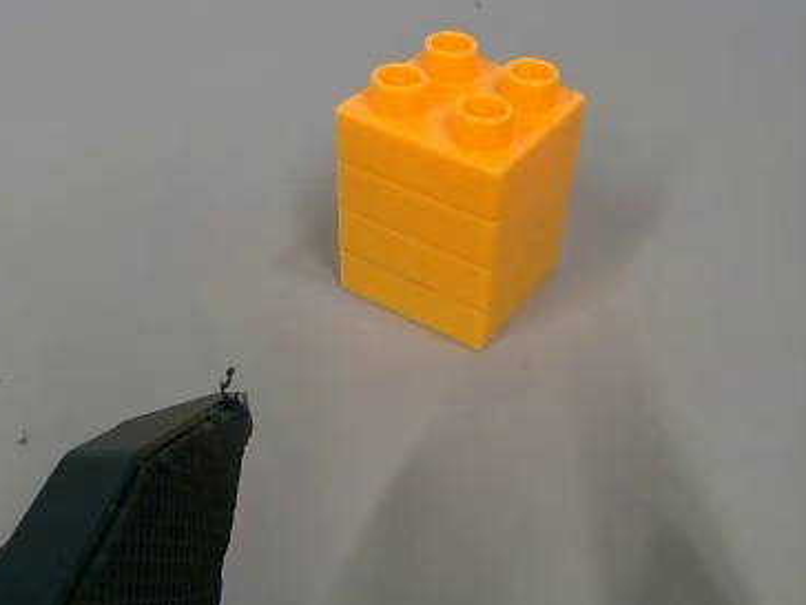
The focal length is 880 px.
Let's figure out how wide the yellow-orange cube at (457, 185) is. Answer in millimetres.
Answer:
43
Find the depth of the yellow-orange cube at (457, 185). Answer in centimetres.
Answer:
13.8
